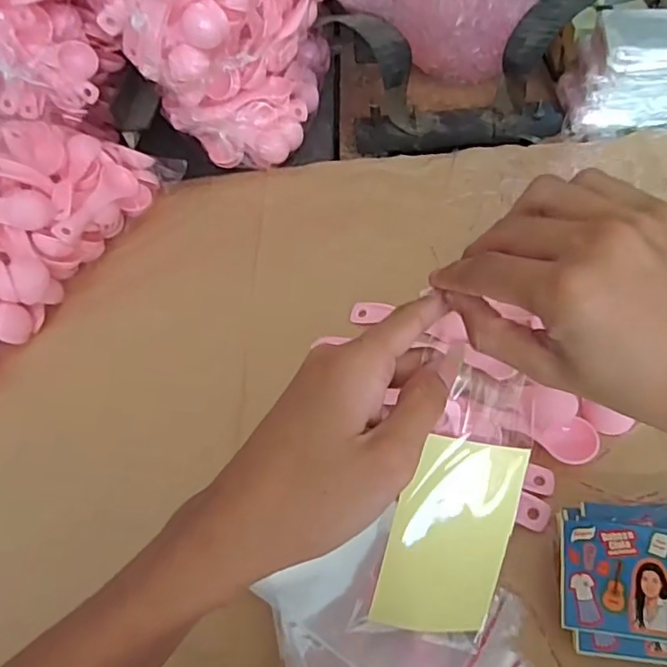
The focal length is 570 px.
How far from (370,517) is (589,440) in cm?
22.4

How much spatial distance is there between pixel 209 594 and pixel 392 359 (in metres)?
0.11

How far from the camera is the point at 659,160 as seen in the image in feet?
1.85

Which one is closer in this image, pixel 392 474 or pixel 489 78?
pixel 392 474

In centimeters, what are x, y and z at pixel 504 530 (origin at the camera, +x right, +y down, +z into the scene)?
(8.2, 9.4, 26.2)

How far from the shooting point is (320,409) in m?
0.22

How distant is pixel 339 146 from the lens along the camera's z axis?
2.206 feet

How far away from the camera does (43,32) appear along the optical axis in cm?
58.4

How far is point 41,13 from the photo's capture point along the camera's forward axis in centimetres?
57.6

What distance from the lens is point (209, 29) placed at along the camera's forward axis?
20.28 inches

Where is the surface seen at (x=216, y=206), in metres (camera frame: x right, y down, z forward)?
(-0.119, -0.133, 0.611)

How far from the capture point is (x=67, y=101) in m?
0.63

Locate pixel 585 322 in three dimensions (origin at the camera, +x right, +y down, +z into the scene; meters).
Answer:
(0.091, -0.004, 0.195)

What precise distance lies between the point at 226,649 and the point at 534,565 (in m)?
0.20

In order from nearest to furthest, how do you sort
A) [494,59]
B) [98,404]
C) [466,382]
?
1. [466,382]
2. [98,404]
3. [494,59]

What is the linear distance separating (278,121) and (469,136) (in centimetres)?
21.1

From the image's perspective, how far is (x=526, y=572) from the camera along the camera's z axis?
0.34 meters

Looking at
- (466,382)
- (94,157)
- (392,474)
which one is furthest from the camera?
(94,157)

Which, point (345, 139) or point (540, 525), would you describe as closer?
point (540, 525)

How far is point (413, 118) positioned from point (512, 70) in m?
0.13

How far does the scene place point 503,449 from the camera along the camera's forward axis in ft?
0.84

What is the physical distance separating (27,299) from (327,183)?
30.8cm
